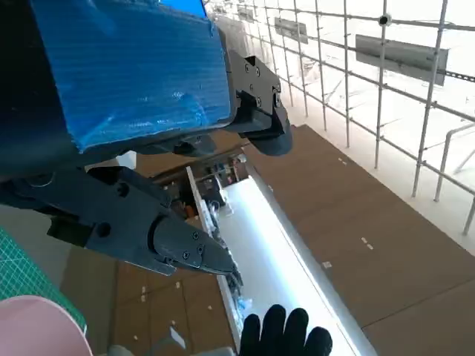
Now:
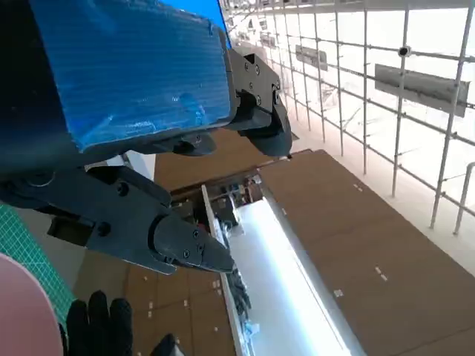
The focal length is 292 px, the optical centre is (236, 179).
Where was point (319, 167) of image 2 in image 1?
[303, 142]
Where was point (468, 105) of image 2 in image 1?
[447, 73]
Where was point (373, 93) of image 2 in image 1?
[354, 64]
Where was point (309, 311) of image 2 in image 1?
[299, 284]
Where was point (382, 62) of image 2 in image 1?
[363, 32]
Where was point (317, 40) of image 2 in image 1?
[296, 11]
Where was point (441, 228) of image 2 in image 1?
[422, 196]
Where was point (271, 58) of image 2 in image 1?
[250, 33]
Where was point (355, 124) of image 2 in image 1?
[337, 97]
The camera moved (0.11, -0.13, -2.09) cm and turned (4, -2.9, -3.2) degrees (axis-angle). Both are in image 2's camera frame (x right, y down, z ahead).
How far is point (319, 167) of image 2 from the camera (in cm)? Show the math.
Match in image 1: (303, 142)
Lens distortion: small
Without the rotation = (303, 142) rotated by (-4, 2.9, 3.2) degrees = (320, 166)
Shift in x = 320 − 319 = 1 px, too small to triangulate
Estimated depth ≈ 343.0 cm
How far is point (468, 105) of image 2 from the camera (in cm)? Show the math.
Match in image 1: (447, 73)
Lens distortion: small
Without the rotation = (447, 73) rotated by (-4, 2.9, 3.2) degrees = (471, 104)
Shift in x = 471 − 468 = 3 px, too small to triangulate
Estimated depth ≈ 228.2 cm
